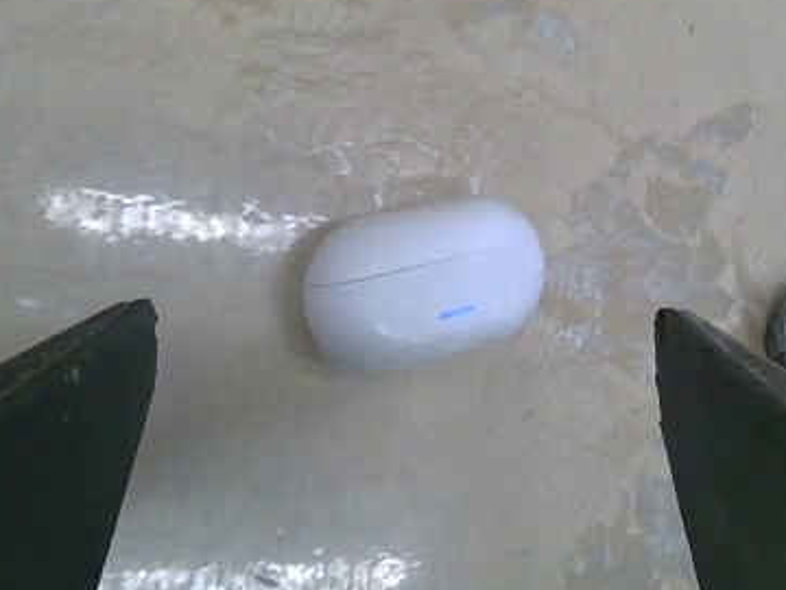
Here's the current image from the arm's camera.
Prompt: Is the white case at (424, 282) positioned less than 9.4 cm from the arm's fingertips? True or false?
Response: True.

